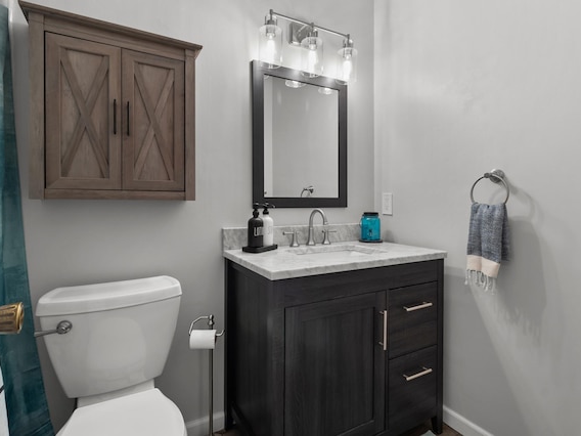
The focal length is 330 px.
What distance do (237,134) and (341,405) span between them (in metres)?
1.36

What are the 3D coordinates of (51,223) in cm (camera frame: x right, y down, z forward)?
(-99, 2, 134)

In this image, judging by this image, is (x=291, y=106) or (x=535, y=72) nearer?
(x=535, y=72)

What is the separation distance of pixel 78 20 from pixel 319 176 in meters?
1.34

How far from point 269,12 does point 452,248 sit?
5.22 ft

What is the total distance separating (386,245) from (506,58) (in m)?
1.09

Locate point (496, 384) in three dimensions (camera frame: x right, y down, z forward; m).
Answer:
(0.96, 0.78, 1.55)

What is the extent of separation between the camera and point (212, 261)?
166 cm

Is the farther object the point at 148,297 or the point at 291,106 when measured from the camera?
the point at 291,106

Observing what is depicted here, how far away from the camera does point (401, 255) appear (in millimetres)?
1528

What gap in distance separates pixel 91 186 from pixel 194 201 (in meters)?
0.47

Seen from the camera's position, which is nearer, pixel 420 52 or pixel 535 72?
pixel 535 72

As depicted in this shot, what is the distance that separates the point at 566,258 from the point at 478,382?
74 centimetres

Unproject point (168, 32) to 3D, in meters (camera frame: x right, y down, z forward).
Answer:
(-0.58, -0.88, 1.55)

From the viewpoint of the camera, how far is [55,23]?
1.19 metres

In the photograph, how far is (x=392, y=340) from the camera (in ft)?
4.86

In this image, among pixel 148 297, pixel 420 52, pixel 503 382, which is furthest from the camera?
pixel 420 52

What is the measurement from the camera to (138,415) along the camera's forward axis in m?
1.10

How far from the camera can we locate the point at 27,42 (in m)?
1.29

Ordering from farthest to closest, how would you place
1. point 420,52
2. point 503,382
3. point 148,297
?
point 420,52 → point 503,382 → point 148,297

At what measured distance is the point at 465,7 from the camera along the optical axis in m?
1.64

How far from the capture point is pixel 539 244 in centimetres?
138

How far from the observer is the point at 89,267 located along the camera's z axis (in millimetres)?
1396
